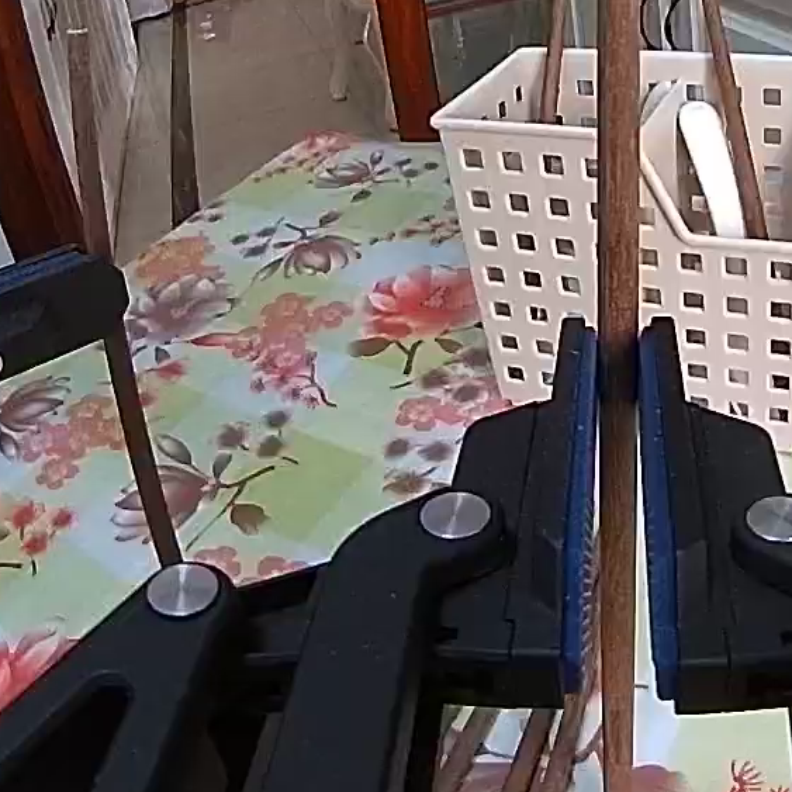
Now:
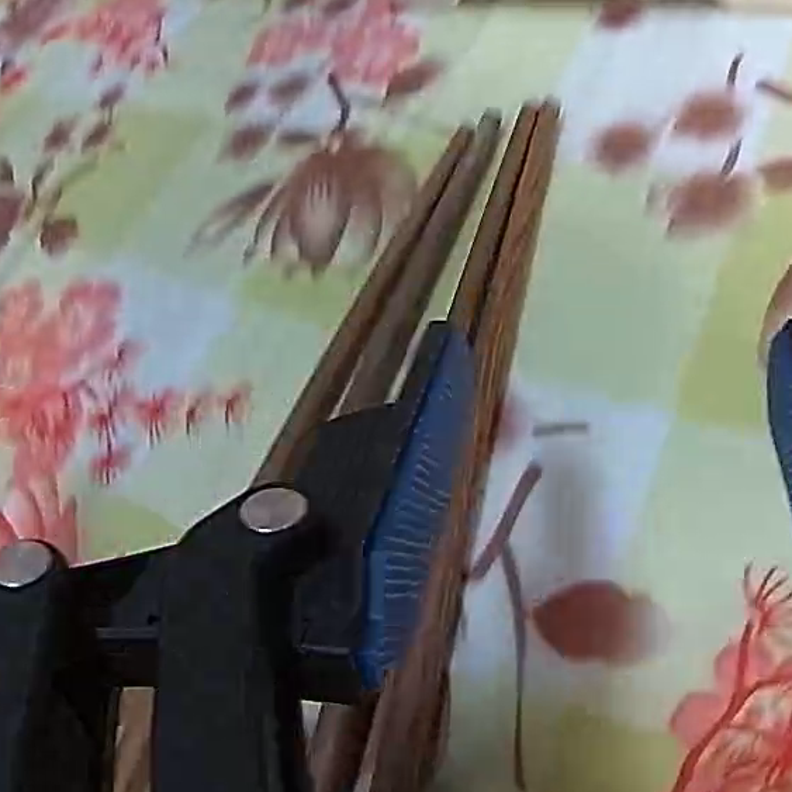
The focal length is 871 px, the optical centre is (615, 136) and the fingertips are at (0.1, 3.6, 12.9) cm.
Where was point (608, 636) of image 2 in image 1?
out of view
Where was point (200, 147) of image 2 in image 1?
[367, 477]
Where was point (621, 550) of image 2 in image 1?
[665, 750]
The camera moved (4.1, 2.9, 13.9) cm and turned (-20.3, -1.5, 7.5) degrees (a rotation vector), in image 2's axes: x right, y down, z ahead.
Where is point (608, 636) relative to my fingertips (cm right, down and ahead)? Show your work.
In image 1: out of view, so can't triangulate
Estimated depth ≈ 12.9 cm
Right of the camera ≈ -0.1 cm
Down from the camera ≈ 8.4 cm
From the fingertips = (right, down, depth) − fingertips = (-0.1, 8.4, 12.9) − (0.1, 3.6, 12.9) = (-0.2, 4.8, 0.0) cm
If I closed now, would that point be between the fingertips? no
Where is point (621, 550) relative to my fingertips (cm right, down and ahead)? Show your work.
In image 1: (665, 750)
Lens distortion: too large to triangulate
Estimated depth ≈ 14.0 cm
Right of the camera ≈ 0.1 cm
Down from the camera ≈ 7.2 cm
From the fingertips = (right, down, depth) − fingertips = (0.1, 7.2, 14.0) − (0.1, 3.6, 12.9) = (0.0, 3.6, 1.1) cm
If I closed now, would that point be between the fingertips? no
